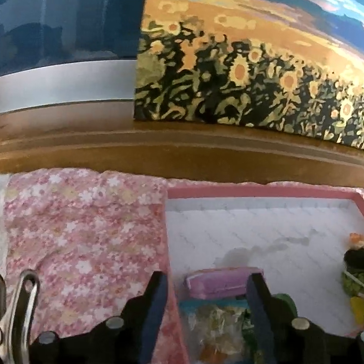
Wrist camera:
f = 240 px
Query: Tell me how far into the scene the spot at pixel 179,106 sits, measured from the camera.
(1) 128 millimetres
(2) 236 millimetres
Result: (2)
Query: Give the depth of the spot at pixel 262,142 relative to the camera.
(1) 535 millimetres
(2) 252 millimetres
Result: (2)
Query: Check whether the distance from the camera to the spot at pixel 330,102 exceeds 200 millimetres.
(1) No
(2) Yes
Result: (2)
